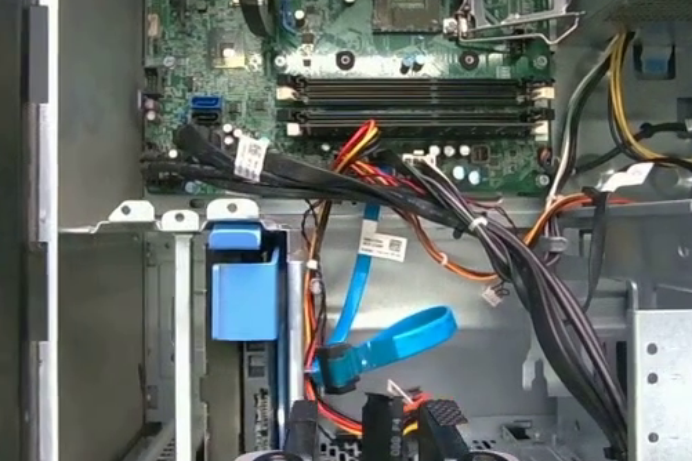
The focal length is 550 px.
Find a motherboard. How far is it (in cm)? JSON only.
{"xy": [319, 4], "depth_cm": 33.0}
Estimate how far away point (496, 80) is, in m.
0.323
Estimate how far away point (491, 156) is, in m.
0.329
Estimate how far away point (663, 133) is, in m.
0.339
